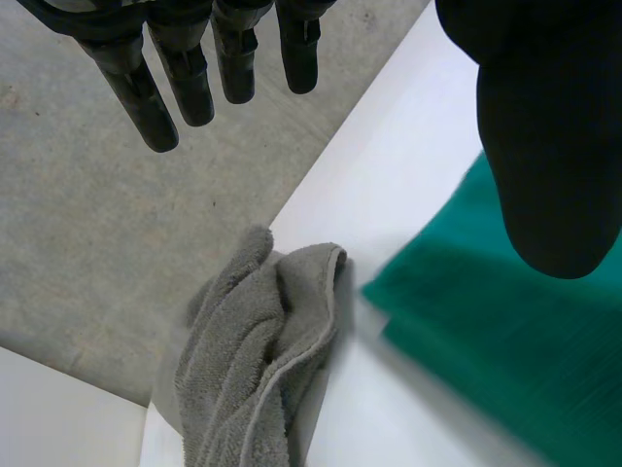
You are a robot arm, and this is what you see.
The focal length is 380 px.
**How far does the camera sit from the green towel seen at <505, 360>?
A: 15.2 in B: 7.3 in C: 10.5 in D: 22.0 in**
B: 7.3 in

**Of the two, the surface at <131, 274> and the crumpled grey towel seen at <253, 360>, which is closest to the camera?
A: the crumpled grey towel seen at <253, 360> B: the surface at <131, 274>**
A: the crumpled grey towel seen at <253, 360>

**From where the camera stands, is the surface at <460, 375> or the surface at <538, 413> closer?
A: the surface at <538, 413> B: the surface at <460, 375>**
A: the surface at <538, 413>

